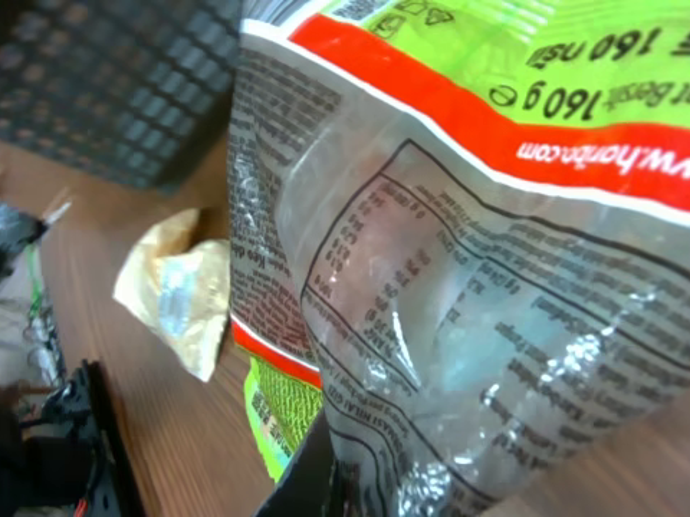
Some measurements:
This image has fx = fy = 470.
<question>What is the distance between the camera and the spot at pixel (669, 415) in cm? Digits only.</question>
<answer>24.6</answer>
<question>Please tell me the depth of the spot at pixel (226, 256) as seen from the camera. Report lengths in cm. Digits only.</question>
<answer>47.3</answer>
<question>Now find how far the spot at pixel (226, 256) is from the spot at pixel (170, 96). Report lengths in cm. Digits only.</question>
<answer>22.9</answer>
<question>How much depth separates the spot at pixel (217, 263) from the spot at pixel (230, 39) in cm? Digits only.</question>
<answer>8.7</answer>
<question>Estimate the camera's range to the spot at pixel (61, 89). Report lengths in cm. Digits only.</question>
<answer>49.3</answer>
